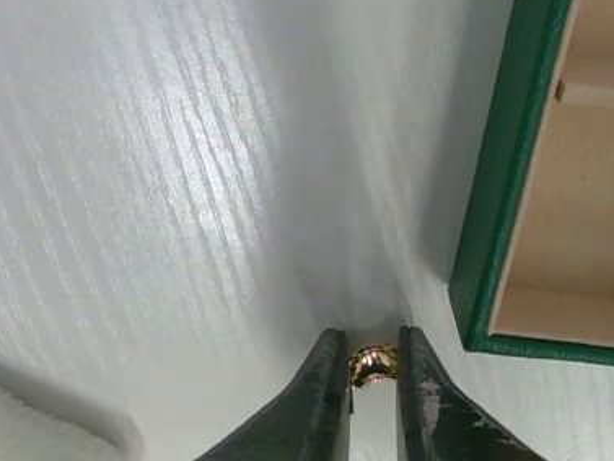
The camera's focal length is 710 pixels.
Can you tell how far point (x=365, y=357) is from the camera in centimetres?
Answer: 12.7
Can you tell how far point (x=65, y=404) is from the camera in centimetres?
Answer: 16.1
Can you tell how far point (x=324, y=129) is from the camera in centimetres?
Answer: 13.2
